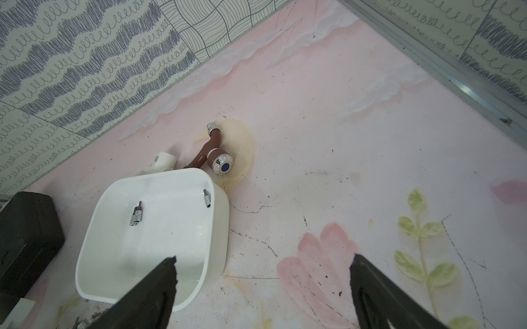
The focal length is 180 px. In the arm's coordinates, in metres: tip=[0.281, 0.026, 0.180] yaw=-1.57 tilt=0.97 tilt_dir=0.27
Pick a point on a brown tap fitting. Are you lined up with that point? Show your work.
Brown tap fitting: at (218, 159)
Going straight down, the gripper lands at: (308, 262)
Gap right in the image ≈ -0.123 m
Gap up in the image ≈ 0.136 m
Image right, in the arm's axes = (cos(yaw), sin(yaw)) = (cos(-1.57), sin(-1.57)) = (0.001, -1.000)
Image up, in the arm's axes = (-sin(yaw), cos(yaw)) = (1.000, 0.001)
Move = gap right × image right + gap up × image up = -0.123 × (0.001, -1.000) + 0.136 × (1.000, 0.001) = (0.136, 0.123) m
New position = tip + move = (0.281, 0.026) + (0.136, 0.123) = (0.417, 0.149) m
Distance to move = √(0.136² + 0.123²) = 0.183 m
Lined up (within 0.02 m)? 0.183 ≥ 0.02, so no
